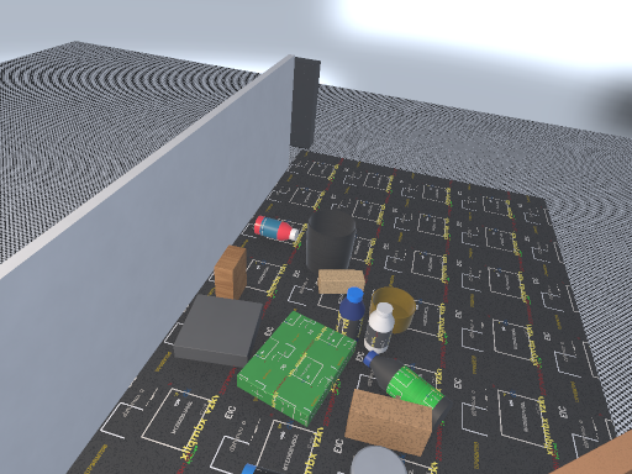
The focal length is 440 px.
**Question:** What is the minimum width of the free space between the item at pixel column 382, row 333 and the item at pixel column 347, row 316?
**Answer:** roughly 0.4 inches

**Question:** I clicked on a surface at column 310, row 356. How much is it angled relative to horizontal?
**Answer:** roughly 0°

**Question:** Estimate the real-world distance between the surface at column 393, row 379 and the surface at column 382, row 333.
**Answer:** roughly 3.8 inches

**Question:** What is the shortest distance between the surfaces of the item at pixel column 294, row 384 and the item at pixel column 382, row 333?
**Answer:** roughly 1.0 inches

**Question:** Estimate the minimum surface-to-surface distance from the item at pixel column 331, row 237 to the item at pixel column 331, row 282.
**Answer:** roughly 0.6 inches

